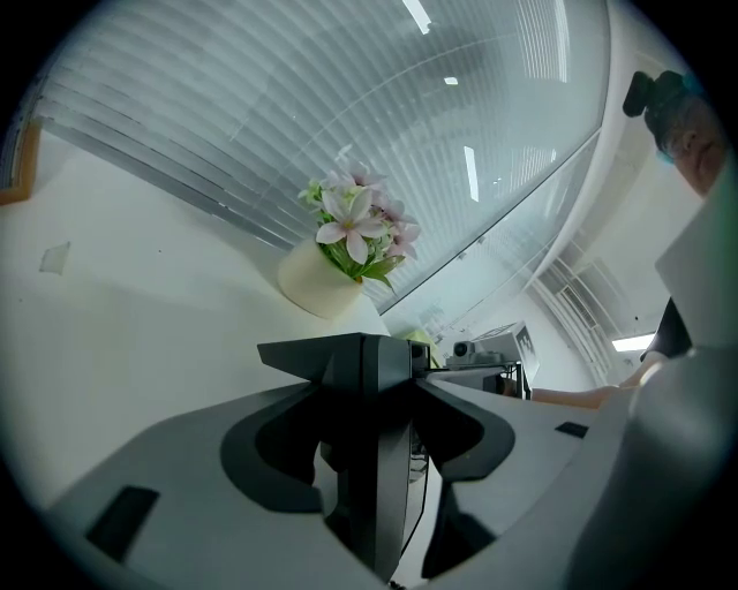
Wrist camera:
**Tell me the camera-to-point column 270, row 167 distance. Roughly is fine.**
about 20 cm

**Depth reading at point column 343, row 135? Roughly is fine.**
about 20 cm

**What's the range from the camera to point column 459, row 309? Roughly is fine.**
about 118 cm

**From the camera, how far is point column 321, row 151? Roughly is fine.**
about 20 cm

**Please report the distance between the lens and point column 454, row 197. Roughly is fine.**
about 38 cm

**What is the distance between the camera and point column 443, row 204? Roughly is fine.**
about 38 cm

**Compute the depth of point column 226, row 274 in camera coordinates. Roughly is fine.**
about 18 cm

